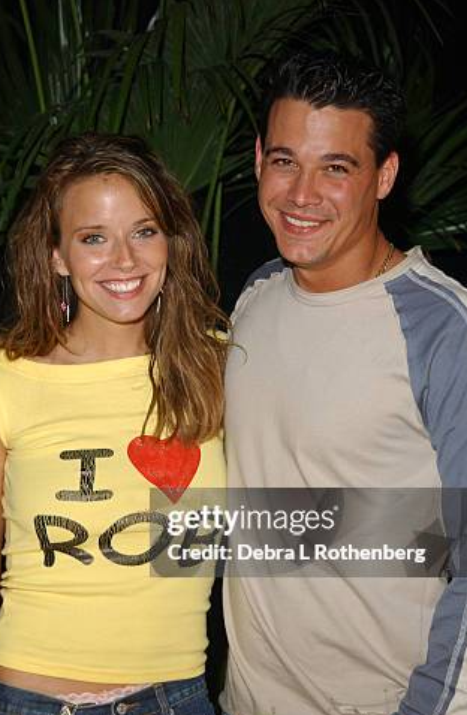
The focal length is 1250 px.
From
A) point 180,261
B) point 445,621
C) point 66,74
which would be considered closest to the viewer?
point 445,621

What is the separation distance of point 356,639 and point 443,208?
106 cm

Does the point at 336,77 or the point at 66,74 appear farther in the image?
the point at 66,74

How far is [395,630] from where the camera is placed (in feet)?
5.37

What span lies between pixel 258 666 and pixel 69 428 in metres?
0.42

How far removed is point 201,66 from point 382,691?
1.25m

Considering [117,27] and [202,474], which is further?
[117,27]

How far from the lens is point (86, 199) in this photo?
181cm

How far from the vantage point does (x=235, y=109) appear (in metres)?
2.37

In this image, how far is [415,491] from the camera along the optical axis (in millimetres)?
1624

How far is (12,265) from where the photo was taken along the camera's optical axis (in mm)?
1921

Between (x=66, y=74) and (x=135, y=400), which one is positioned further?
(x=66, y=74)

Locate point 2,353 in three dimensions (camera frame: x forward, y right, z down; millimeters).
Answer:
(1781, -330, -5)

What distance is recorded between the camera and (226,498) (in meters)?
1.79

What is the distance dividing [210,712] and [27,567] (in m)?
0.32

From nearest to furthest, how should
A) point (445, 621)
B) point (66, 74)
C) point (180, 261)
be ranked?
point (445, 621) < point (180, 261) < point (66, 74)

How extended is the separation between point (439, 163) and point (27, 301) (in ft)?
2.98

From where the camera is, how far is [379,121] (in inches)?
69.3

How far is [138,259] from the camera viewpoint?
1.80 m

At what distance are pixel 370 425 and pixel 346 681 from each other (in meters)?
0.34

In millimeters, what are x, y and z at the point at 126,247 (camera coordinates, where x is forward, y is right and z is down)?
(1794, -154, -158)

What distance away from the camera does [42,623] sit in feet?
5.49

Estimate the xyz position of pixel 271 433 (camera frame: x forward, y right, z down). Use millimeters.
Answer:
(1714, 52, 104)
